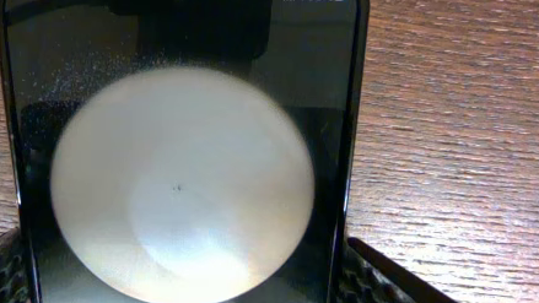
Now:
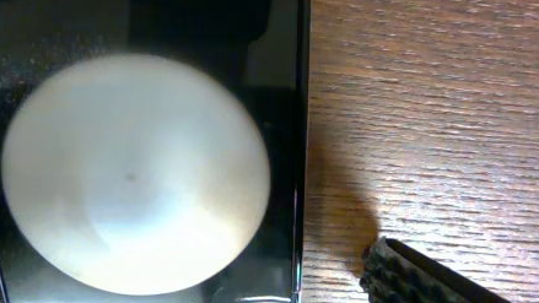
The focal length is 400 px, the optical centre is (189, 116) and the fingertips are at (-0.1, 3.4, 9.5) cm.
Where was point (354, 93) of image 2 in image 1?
[370, 140]
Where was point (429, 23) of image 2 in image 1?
[441, 75]
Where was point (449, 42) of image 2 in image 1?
[461, 92]
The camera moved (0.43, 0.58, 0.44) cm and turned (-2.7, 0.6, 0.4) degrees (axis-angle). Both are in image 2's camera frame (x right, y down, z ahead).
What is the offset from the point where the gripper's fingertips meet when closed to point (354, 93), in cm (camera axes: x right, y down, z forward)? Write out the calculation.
Same point in image 1: (370, 140)
Lens distortion: small
Without the rotation = (370, 140) rotated by (2.7, -0.6, -0.4) degrees = (365, 120)
Parallax in y = 120 - 93 = 27 px
Pixels from centre = 120 - 116 = 4 px
Depth = (focal length · move down - pixels from centre · move ahead) / parallax = (400 · 0.58 - 4 · 0.44) / 27 = (232 - 1.76) / 27 = 230.24 / 27 = 8.5 cm
Right of the camera = (x - centre x) · depth / focal length = (354 - 189) · 8.5 / 400 = 3.5 cm
Down from the camera = (y - centre y) · depth / focal length = (93 - 116) · 8.5 / 400 = -0.5 cm
Offset = (right, down, depth) - fingertips = (3.5, -0.5, 8.5) - (-0.1, 3.4, 9.5) = (3.6, -3.9, -1.0) cm
Between the fingers? no
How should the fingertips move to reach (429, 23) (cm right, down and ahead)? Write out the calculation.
Same point in image 1: (441, 75)
Lens distortion: small
Without the rotation = (441, 75) rotated by (2.7, -0.6, -0.4) degrees = (436, 54)
Parallax in y = 54 - 23 = 31 px
Pixels from centre = 54 - 116 = -62 px
Depth = (focal length · move down - pixels from centre · move ahead) / parallax = (400 · 0.58 - (-62) · 0.44) / 31 = (232 - (-27.28)) / 31 = 259.28 / 31 = 8.4 cm
Right of the camera = (x - centre x) · depth / focal length = (429 - 189) · 8.4 / 400 = 5.0 cm
Down from the camera = (y - centre y) · depth / focal length = (23 - 116) · 8.4 / 400 = -2.0 cm
Offset = (right, down, depth) - fingertips = (5.0, -2.0, 8.4) - (-0.1, 3.4, 9.5) = (5.1, -5.4, -1.1) cm
Between the fingers? no
